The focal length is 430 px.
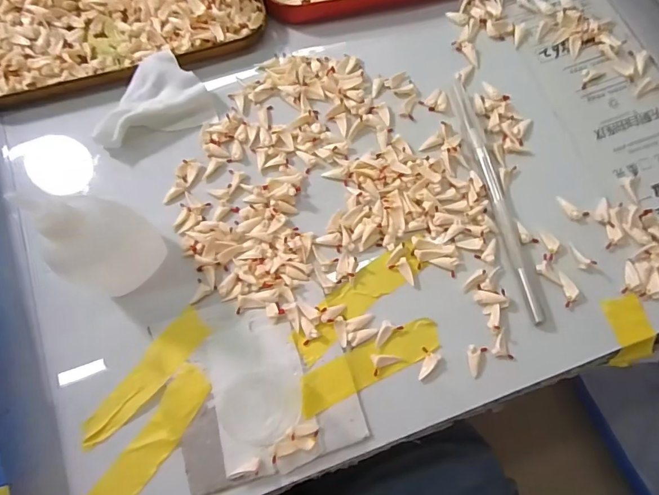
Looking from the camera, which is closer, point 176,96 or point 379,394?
point 379,394

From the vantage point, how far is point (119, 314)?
24.1 cm

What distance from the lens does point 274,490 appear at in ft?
0.71

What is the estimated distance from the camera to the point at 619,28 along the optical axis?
0.914ft

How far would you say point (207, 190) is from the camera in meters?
0.26

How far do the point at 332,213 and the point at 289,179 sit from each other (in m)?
0.03

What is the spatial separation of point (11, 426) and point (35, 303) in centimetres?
6.7

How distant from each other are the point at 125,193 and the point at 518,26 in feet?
1.03

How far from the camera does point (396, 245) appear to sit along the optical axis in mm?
243

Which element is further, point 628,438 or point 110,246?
point 628,438

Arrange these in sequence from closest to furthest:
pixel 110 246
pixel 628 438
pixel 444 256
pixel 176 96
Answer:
1. pixel 110 246
2. pixel 444 256
3. pixel 176 96
4. pixel 628 438

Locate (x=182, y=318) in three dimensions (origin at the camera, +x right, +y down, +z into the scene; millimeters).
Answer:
(-81, 39, 238)

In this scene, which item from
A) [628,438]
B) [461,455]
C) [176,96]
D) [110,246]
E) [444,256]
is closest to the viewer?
[110,246]

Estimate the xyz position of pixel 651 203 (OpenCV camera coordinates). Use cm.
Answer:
(18.5, -2.5, 24.9)

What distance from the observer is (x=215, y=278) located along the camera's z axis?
243 mm

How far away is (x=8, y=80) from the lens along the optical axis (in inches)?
10.67

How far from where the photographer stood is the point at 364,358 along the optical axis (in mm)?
230

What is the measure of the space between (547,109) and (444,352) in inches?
6.43

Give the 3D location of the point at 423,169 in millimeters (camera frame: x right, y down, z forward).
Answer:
(55, -46, 253)

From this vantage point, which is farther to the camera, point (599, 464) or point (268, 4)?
point (599, 464)

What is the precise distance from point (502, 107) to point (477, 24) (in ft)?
0.21

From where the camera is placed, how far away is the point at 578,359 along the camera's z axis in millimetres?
230

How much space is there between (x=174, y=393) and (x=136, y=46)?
216 millimetres
